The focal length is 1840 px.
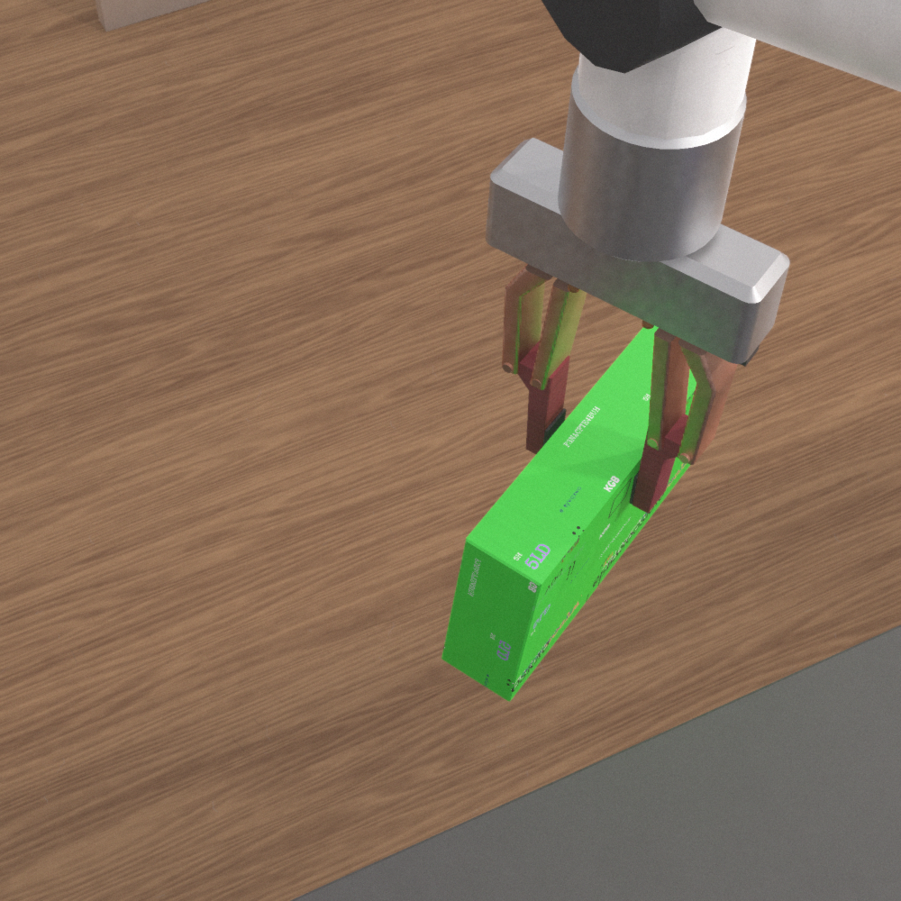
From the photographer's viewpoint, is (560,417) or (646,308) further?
(560,417)

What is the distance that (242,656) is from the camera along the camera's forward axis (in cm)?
199.8

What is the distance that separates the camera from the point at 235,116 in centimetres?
256.0

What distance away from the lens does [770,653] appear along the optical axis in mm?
1994

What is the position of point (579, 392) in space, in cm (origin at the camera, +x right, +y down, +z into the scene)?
(15.7, -7.0, 223.3)

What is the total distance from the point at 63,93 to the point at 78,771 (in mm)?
1093

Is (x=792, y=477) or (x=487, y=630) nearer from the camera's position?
(x=487, y=630)

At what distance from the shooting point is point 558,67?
2.62 meters

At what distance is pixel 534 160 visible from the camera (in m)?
0.72

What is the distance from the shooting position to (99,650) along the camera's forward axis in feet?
6.58

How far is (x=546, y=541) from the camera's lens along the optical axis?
759mm

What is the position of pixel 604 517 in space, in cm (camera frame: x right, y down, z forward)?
(6.6, 2.9, 78.8)

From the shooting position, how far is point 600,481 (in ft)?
2.56

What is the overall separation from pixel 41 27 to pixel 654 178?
221.0cm

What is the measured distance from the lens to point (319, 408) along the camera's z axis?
222.1cm

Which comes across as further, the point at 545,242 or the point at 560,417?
the point at 560,417

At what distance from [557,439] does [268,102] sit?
1875 mm

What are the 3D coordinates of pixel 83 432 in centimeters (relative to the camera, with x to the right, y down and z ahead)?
(-43.8, -2.2, 220.1)

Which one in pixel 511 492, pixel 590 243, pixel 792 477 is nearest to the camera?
pixel 590 243

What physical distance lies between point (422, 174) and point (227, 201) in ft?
0.86

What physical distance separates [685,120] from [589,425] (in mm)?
197

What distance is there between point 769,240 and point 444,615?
721 millimetres

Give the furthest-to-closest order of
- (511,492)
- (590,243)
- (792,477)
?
(792,477), (511,492), (590,243)
